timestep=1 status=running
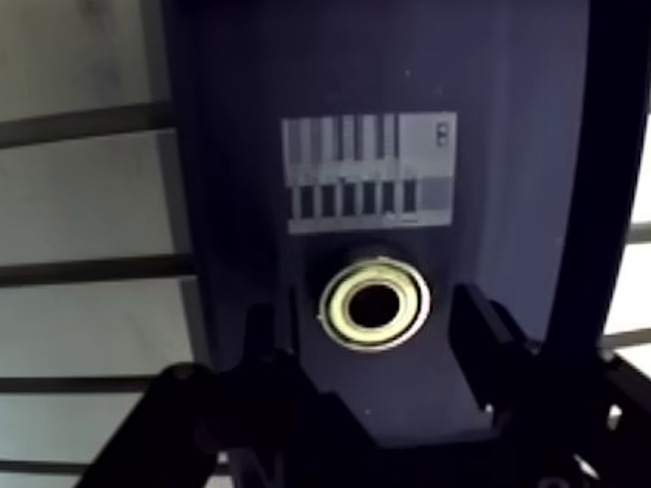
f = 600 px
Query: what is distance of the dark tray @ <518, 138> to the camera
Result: Roughly 170 millimetres from the viewpoint.
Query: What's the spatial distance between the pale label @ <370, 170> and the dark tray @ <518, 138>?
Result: I get 46 millimetres.
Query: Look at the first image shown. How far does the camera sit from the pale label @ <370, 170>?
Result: I'd say 170 millimetres.
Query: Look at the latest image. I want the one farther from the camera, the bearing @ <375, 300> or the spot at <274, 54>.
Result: The bearing @ <375, 300> is deeper.
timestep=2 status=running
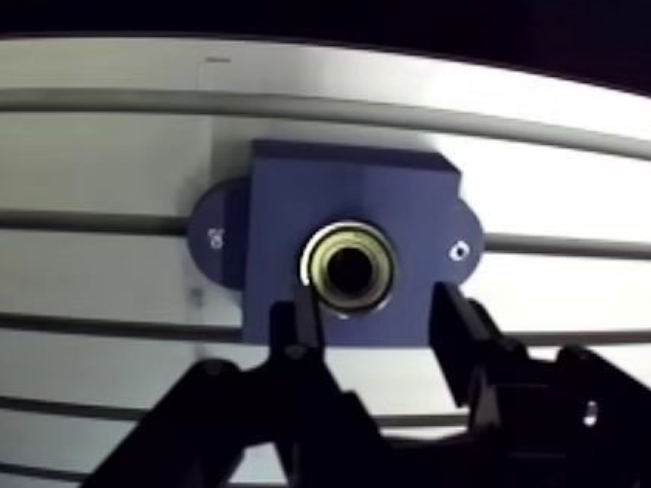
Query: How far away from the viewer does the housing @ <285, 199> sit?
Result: I'd say 204 millimetres.
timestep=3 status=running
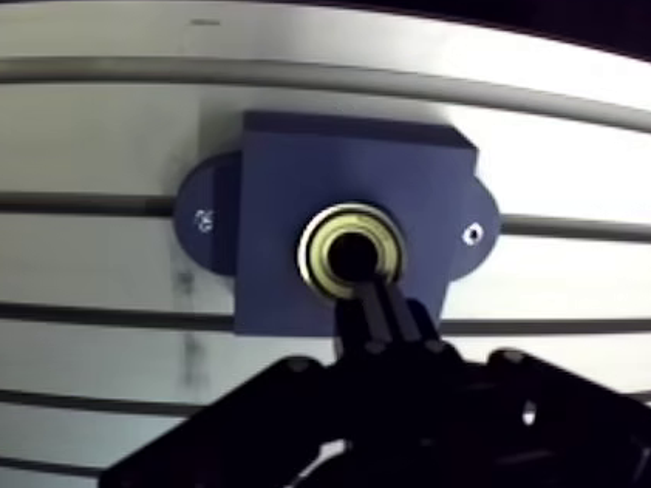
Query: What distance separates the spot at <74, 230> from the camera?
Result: That's 206 millimetres.
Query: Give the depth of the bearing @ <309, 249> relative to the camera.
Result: The bearing @ <309, 249> sits about 189 millimetres away.
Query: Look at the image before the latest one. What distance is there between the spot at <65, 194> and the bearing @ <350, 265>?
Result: 114 millimetres or so.
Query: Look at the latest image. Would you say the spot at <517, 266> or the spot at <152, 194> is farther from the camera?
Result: Farther: the spot at <517, 266>
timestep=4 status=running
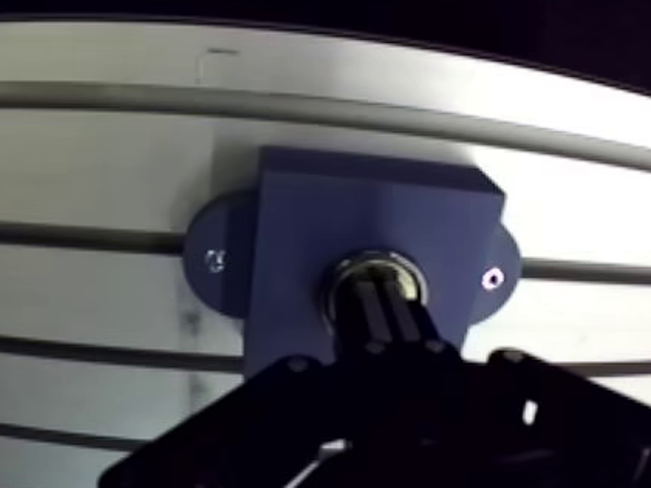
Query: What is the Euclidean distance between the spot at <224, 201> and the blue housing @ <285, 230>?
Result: About 26 millimetres, straight-line.
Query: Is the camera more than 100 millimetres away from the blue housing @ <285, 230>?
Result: Yes
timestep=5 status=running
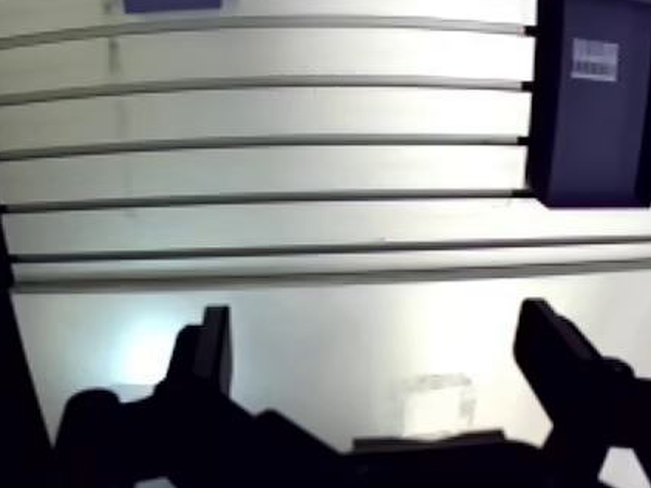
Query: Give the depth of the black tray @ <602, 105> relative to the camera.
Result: Looks like 498 millimetres.
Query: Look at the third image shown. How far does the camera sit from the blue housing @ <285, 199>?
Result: 184 millimetres from the camera.
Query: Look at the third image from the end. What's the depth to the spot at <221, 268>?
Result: 208 millimetres.
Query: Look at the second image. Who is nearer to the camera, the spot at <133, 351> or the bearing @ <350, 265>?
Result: The bearing @ <350, 265>, I think.
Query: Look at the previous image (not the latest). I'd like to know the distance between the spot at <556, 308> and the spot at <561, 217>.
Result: Looks like 41 millimetres.
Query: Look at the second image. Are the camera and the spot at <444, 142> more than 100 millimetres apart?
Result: Yes
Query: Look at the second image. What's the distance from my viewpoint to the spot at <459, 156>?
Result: Maybe 233 millimetres.
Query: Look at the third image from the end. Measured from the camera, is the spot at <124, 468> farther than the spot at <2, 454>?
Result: No
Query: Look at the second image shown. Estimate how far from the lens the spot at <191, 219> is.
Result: Maybe 219 millimetres.
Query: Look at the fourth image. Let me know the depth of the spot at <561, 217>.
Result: Close to 212 millimetres.
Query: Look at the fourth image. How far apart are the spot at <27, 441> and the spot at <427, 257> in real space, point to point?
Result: Best guess: 191 millimetres.
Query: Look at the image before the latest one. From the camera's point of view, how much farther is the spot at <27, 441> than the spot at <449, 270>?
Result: 46 millimetres behind.
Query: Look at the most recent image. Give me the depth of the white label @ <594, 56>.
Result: Looks like 478 millimetres.
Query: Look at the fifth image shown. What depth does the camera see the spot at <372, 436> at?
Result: It's roughly 614 millimetres from the lens.
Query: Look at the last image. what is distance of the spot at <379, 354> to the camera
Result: I'd say 572 millimetres.
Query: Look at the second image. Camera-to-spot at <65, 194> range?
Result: Around 218 millimetres.
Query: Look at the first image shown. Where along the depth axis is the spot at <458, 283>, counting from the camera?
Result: About 192 millimetres from the camera.
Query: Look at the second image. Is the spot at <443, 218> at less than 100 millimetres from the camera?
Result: No
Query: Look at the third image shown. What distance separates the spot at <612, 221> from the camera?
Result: Estimated at 234 millimetres.
